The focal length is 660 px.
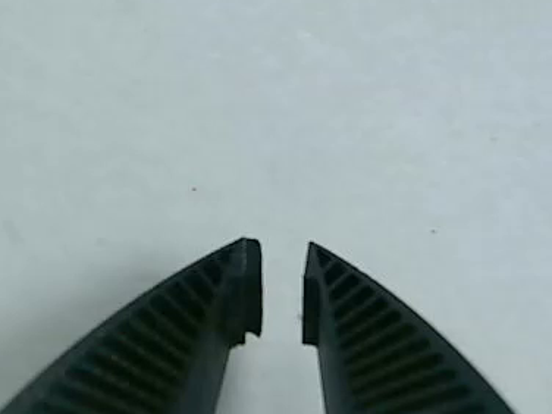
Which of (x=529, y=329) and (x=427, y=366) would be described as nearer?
(x=427, y=366)

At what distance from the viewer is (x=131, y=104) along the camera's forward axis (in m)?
0.158

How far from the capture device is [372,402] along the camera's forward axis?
9.1cm

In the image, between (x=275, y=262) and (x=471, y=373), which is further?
(x=275, y=262)

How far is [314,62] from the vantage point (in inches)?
6.49

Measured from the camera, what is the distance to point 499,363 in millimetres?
158

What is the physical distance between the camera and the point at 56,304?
0.149 metres

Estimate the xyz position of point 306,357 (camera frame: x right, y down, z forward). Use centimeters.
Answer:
(0.7, 3.4, 15.3)

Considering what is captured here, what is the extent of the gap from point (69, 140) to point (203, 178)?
32 mm

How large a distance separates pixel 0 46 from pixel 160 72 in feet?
0.123

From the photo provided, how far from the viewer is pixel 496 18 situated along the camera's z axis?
17.2cm

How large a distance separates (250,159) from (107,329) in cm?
6.6

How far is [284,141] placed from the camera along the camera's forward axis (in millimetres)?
161

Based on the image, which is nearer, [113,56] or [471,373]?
[471,373]

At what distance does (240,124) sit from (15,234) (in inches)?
2.23

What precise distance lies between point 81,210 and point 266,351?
53mm

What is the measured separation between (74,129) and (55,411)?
0.082 m

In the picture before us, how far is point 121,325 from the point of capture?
106 millimetres

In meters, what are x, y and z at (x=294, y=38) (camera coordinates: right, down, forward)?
(0.005, -0.043, 0.165)

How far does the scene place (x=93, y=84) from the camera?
0.158m

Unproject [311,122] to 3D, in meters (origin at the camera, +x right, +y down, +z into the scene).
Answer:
(0.009, -0.021, 0.162)
